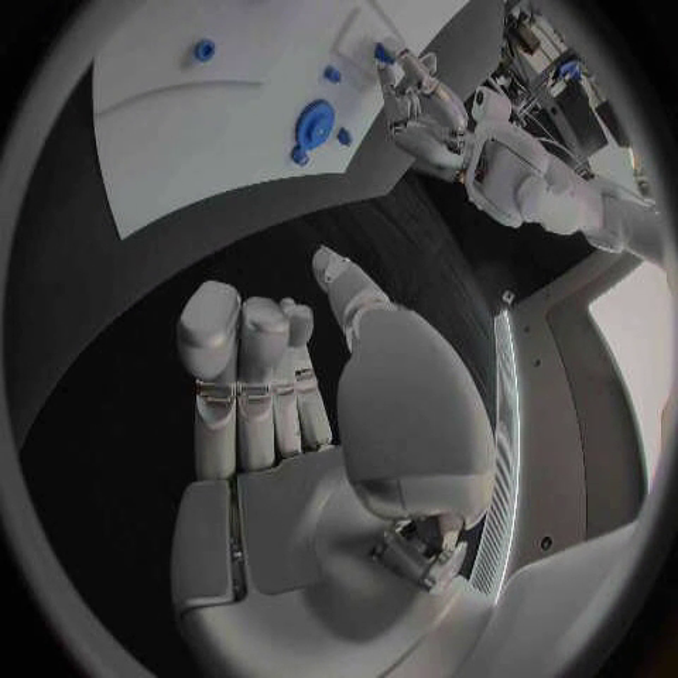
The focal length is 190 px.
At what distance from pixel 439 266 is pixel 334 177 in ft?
4.842

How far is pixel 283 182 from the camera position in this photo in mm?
254

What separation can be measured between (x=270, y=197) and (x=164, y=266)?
17.7 centimetres

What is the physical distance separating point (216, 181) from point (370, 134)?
29.9 centimetres

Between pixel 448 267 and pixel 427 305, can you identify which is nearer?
pixel 427 305

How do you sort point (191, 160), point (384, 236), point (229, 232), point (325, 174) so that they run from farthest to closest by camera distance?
point (384, 236) → point (325, 174) → point (229, 232) → point (191, 160)

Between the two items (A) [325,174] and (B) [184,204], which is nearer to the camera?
(B) [184,204]

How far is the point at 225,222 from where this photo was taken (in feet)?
0.744

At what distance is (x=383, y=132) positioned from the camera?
0.303 metres

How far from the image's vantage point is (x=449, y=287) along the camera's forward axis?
145.9cm

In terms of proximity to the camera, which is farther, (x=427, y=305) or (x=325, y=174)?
(x=427, y=305)

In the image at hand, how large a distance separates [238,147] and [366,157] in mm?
314

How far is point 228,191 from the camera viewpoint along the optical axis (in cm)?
18.9

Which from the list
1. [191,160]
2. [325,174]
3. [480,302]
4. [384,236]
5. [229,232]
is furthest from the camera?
[480,302]

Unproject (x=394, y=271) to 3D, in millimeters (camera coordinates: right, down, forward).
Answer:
(360, -309, 1051)

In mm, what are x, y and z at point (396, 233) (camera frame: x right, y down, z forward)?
(431, -571, 1186)

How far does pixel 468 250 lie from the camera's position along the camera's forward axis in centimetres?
219.5

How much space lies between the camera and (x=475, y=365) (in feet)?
4.393

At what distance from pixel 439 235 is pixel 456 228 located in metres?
0.750

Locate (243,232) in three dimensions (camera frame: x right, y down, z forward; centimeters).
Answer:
(-14.7, -14.0, 27.6)

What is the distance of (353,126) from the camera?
238 millimetres

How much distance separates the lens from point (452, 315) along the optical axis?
4.334ft

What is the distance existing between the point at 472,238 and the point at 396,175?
241.9 cm
